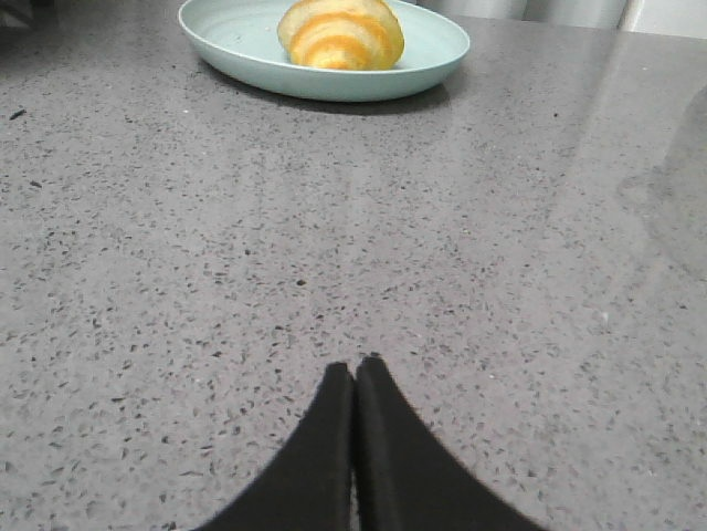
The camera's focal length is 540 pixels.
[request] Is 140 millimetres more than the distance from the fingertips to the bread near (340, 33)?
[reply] No.
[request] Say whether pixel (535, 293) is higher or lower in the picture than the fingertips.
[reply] Higher.
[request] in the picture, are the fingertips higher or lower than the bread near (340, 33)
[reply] Lower.
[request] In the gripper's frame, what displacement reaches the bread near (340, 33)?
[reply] 7 millimetres to the left; 80 millimetres up; 261 millimetres forward.
